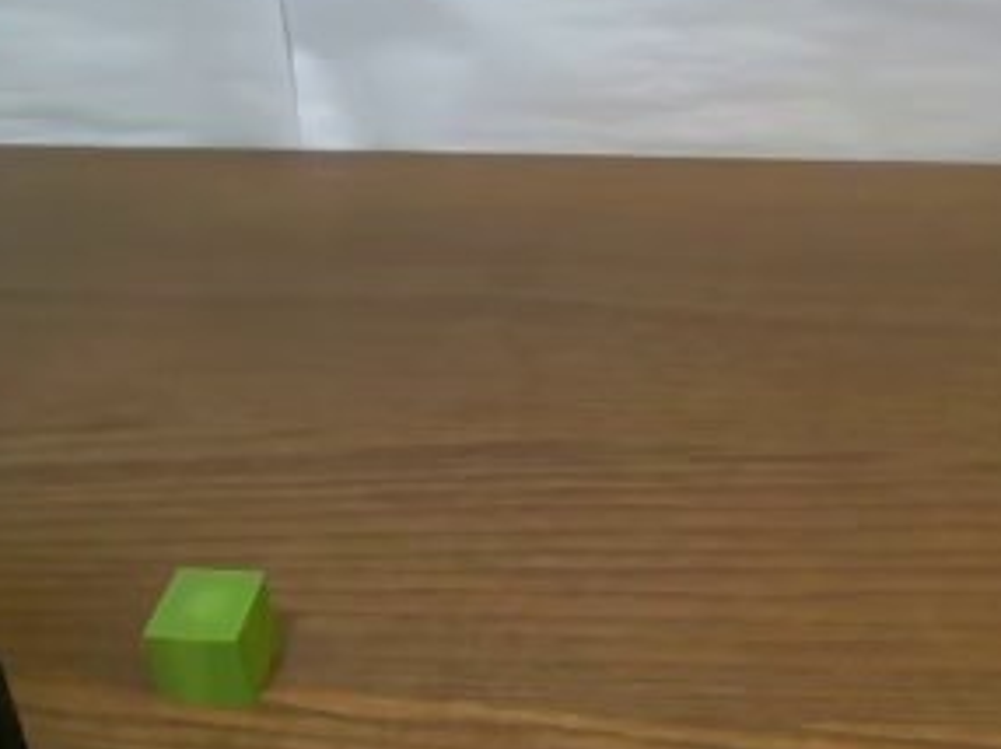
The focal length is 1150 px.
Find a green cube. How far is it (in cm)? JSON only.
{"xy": [215, 638], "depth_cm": 30.5}
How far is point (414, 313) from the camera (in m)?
0.493
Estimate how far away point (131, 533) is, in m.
0.380
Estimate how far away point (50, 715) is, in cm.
31.6
